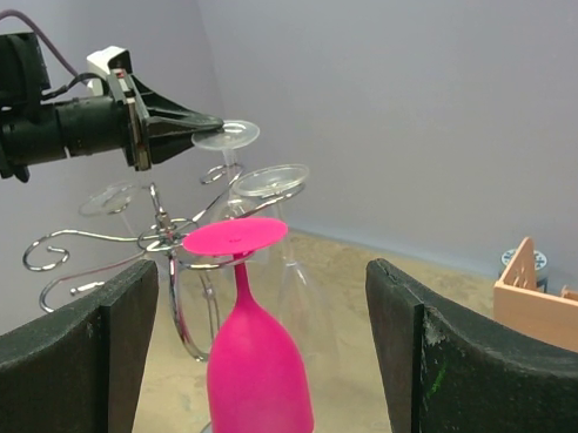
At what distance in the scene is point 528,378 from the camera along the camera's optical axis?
6.0cm

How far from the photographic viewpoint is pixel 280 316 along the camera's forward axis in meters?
0.77

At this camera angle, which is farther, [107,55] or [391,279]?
[107,55]

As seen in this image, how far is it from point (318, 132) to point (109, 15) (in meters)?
0.43

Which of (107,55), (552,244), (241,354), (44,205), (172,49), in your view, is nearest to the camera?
(241,354)

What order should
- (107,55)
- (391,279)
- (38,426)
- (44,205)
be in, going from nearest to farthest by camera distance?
1. (38,426)
2. (391,279)
3. (107,55)
4. (44,205)

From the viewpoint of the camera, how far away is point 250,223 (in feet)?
1.14

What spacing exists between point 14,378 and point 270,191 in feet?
1.05

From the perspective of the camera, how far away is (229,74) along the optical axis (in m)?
0.97

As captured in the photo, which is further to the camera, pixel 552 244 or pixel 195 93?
pixel 195 93

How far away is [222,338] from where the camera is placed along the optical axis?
0.34 metres

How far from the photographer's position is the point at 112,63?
0.50 metres

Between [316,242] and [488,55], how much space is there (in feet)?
1.55

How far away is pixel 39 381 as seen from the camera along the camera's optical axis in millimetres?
70

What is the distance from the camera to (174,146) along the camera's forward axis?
18.19 inches

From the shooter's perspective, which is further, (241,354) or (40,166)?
(40,166)

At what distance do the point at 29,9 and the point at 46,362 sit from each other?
81.3 cm

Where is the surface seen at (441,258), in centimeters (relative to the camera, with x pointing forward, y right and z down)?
(84.8, 27.5, 7.7)

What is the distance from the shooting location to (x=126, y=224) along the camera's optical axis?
0.89 metres

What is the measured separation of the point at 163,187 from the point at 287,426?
697mm

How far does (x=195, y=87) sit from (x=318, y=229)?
404 millimetres

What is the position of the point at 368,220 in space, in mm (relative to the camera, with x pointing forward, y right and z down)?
(918, 155, 7)

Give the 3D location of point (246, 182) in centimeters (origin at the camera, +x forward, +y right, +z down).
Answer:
(41.2, -3.9, -3.0)
